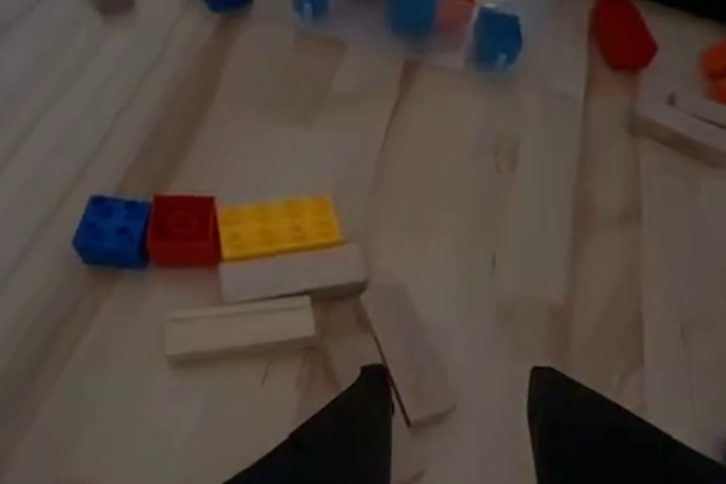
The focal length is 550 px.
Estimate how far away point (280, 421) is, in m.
0.270
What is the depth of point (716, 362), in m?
0.332
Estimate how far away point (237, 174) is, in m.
0.337
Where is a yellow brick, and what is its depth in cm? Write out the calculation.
Position in the image: (270, 229)
Opposite edges: (221, 233), (336, 221)
Size in pixels = sqrt((336 - 221)**2 + (233 - 221)**2) = 116 px
Real size ~ 6.2 cm
Distance = focal length * real size / size in pixels = 550 * 6.2 / 116 = 29.4 cm
